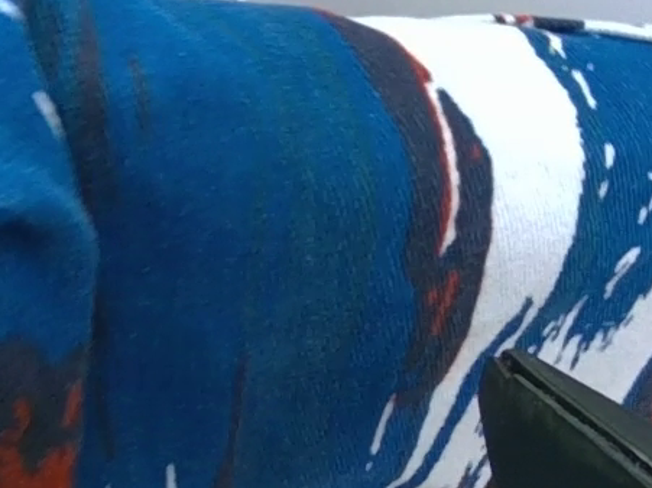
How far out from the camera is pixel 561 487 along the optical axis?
116 millimetres

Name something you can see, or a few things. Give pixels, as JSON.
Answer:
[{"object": "trousers", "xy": [360, 289]}]

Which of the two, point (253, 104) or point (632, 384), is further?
point (632, 384)

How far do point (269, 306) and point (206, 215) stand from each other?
18 mm

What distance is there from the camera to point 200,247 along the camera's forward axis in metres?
0.119

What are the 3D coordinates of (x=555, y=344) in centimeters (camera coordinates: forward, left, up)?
(17.1, -4.0, -1.8)

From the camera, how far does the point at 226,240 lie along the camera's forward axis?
4.74 inches

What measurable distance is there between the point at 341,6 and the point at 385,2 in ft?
0.107

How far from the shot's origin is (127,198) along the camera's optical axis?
0.110 meters

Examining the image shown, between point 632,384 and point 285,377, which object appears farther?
point 632,384

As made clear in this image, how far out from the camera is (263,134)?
12.1cm

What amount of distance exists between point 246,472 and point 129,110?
0.203ft

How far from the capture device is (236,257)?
0.401ft

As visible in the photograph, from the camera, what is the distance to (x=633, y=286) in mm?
175

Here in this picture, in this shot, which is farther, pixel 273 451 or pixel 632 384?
pixel 632 384

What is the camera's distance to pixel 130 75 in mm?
109

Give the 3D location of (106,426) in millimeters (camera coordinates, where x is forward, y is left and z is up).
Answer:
(120, 29, -24)
